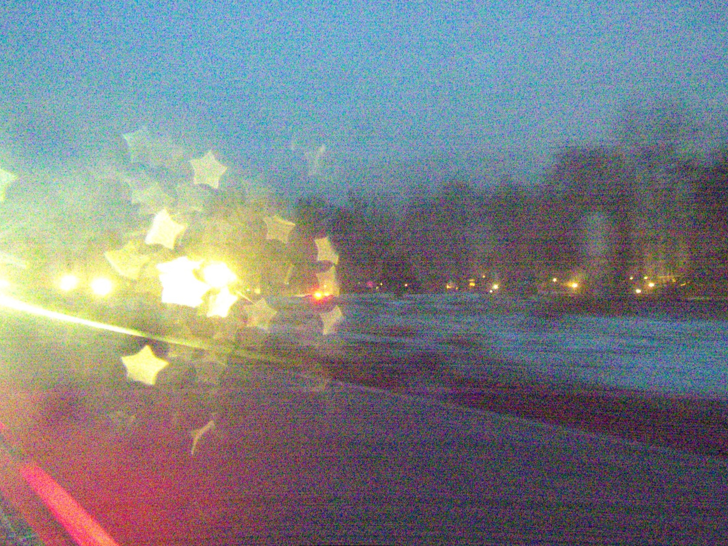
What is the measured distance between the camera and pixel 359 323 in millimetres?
11884

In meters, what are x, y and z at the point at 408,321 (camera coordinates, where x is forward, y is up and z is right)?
(11.70, -1.22, 1.14)

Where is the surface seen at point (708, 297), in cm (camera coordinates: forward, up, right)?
(2580, -135, 1918)

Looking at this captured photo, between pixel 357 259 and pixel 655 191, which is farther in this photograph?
pixel 357 259

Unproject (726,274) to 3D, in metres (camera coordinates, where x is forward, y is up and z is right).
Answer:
(25.29, -0.07, 19.76)

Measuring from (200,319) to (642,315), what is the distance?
14832 millimetres

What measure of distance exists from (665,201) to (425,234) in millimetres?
40926

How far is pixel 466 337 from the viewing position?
830 cm

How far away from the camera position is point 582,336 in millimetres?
8927

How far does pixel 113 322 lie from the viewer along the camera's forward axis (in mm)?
13280

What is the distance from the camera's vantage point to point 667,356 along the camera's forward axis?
7000 mm

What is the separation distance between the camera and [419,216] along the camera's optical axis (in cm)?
6637

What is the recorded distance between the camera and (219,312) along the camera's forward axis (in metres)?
16.7

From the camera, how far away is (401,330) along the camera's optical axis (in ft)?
33.4

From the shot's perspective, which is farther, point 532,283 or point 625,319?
point 532,283

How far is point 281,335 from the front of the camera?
9.46 m

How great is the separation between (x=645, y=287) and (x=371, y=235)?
49.9 metres

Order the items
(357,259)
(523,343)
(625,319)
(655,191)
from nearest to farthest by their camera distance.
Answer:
(523,343) < (625,319) < (655,191) < (357,259)

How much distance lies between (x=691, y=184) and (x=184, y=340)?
24251 mm

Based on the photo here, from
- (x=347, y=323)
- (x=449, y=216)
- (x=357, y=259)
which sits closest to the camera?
(x=347, y=323)

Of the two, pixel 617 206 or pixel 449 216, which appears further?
pixel 449 216

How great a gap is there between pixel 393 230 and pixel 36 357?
237 ft

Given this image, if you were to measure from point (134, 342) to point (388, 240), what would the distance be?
229 feet
